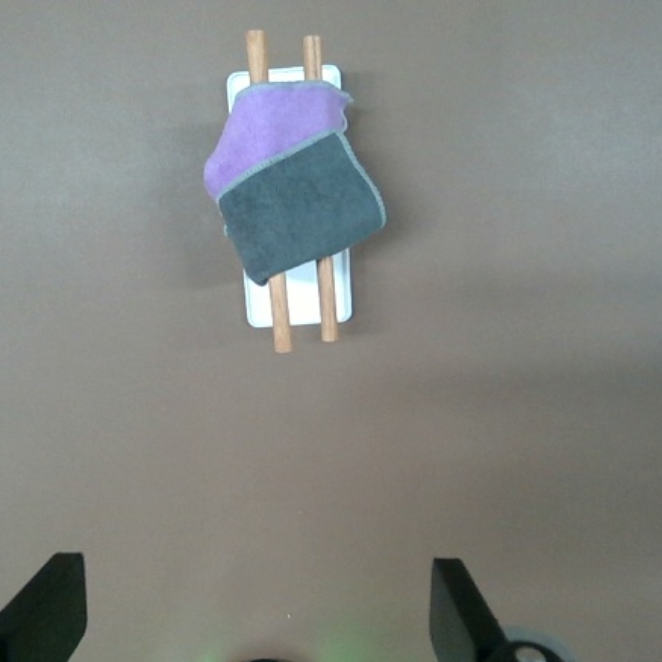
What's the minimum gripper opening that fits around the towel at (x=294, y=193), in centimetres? About 11.4 centimetres
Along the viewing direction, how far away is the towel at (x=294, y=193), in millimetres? About 447 millimetres
